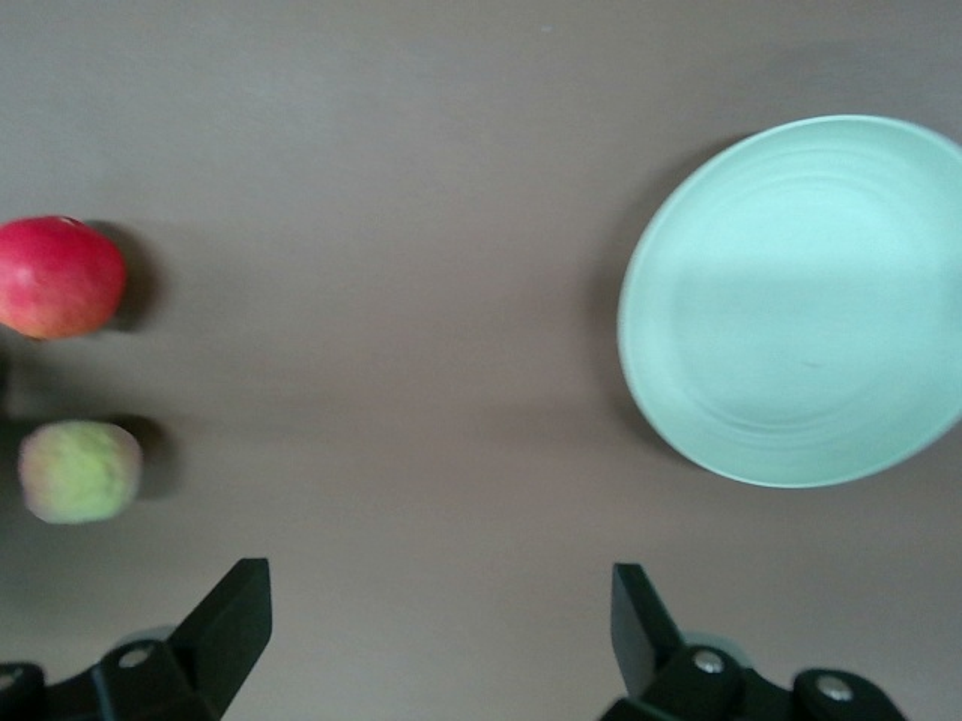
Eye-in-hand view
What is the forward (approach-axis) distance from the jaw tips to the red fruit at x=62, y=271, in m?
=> 0.198 metres
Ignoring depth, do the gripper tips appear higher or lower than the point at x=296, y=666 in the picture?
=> higher
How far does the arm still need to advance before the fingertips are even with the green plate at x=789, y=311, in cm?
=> 20.9 centimetres
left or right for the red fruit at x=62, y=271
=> left
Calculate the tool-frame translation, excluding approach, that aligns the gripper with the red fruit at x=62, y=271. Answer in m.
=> 0.242 metres left and 0.093 metres up
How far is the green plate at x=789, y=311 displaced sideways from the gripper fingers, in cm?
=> 20.6 centimetres right
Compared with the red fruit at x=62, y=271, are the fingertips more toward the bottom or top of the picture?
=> bottom
